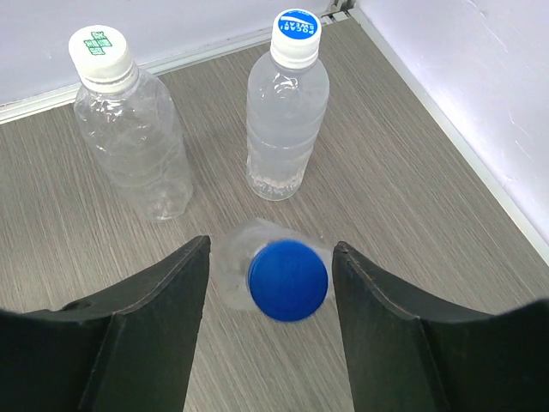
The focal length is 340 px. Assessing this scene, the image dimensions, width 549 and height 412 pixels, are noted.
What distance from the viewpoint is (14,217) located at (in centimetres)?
34.3

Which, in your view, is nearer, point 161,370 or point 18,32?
point 161,370

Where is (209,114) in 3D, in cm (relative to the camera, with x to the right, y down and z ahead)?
(-8.2, -11.3, 41.5)

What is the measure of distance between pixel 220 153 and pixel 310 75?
19.3 centimetres

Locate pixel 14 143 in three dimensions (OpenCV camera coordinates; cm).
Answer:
(-29.4, -6.9, 37.3)

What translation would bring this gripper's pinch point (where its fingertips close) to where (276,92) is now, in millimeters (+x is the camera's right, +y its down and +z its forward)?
(3, -96, 83)

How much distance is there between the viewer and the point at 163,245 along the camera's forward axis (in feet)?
1.145

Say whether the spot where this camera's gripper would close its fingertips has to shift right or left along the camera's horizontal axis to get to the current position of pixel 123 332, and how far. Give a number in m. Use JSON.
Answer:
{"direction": "left", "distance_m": 0.029}

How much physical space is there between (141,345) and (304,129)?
20.9 cm

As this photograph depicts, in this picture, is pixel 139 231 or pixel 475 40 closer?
pixel 139 231

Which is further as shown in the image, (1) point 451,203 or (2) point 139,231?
(1) point 451,203

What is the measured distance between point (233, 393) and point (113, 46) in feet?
0.955

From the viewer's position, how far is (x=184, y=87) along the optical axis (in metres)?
0.426

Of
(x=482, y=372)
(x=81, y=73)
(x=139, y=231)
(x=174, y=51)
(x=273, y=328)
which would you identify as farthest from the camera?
(x=174, y=51)

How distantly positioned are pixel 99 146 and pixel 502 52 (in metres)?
0.430

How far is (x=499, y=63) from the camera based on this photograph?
1.271 ft

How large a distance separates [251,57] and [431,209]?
30.7 centimetres

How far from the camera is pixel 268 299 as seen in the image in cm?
14.2

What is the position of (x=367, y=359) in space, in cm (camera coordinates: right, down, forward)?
(2.5, 4.2, 9.1)

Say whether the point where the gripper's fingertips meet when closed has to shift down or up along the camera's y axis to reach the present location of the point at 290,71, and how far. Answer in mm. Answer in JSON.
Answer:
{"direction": "up", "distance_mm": 105}

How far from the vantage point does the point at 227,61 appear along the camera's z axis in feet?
1.475

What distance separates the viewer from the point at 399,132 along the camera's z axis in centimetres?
43.7

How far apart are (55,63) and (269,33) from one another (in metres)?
0.286

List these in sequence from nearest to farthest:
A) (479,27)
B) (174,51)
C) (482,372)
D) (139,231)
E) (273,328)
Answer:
(482,372) → (273,328) → (139,231) → (479,27) → (174,51)

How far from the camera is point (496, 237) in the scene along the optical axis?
0.395 metres

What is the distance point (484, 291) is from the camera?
14.50 inches

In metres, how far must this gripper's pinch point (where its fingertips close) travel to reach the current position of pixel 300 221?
0.228
